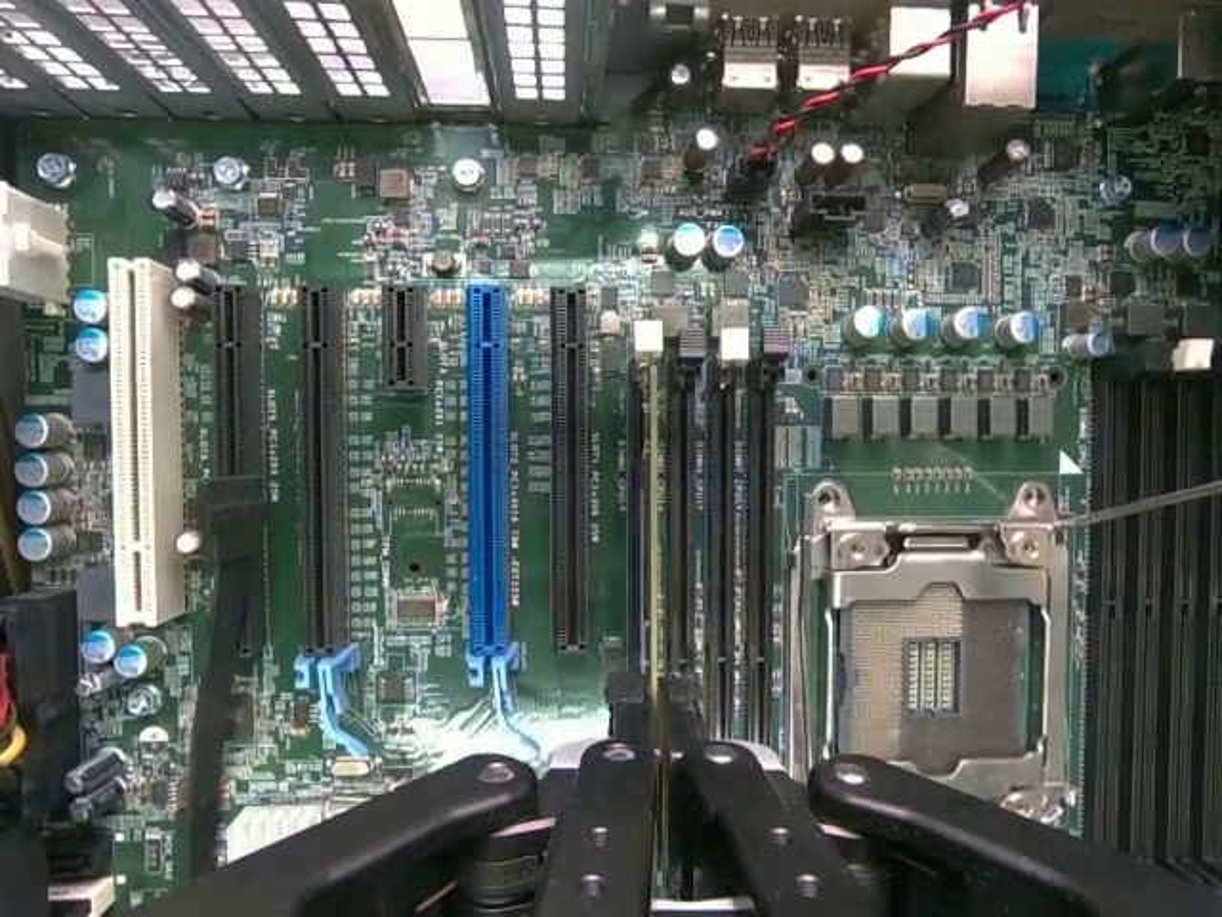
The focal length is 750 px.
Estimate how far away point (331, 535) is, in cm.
18.7
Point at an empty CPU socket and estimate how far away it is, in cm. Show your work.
Position in the image: (936, 669)
Endpoints: (829, 640), (1068, 640)
Size in pixels = 1068 - 829 = 239 px
Real size ≈ 6.6 cm
Distance = focal length × real size / size in pixels = 750 × 6.6 / 239 = 20.7 cm
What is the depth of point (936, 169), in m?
0.197
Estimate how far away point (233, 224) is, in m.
0.187
